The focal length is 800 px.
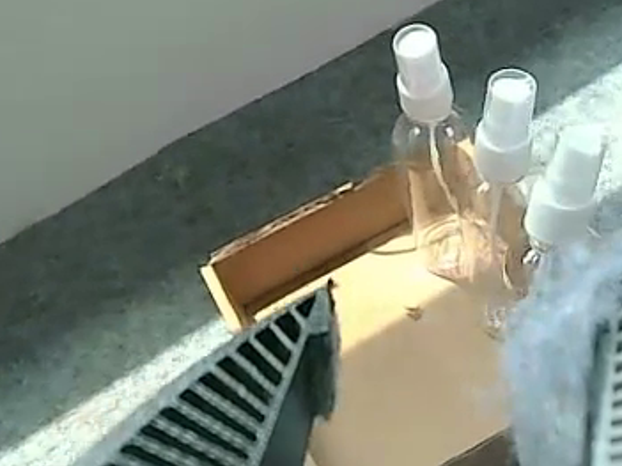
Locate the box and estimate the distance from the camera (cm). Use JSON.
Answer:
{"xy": [392, 364], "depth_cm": 36.2}

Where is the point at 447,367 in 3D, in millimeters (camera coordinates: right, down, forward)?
(60, 59, 354)

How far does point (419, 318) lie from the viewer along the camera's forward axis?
0.373 metres

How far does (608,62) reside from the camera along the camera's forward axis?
17.57 inches

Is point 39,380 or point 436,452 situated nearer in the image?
point 436,452

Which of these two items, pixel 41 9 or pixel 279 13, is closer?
pixel 41 9

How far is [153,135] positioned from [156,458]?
18.46 inches

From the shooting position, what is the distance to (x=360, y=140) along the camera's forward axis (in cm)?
45.1

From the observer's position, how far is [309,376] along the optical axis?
0.123 m

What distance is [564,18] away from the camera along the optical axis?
48.1 cm

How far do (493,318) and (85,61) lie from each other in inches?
11.41

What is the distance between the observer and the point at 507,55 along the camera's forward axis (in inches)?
18.54

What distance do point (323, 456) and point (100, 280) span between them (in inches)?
6.38

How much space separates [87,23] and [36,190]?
0.385 ft

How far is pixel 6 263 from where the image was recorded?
0.455 meters

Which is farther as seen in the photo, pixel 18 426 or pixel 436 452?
pixel 18 426

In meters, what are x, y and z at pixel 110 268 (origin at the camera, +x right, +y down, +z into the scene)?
(-0.106, 0.019, 0.435)

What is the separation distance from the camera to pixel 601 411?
0.097 meters
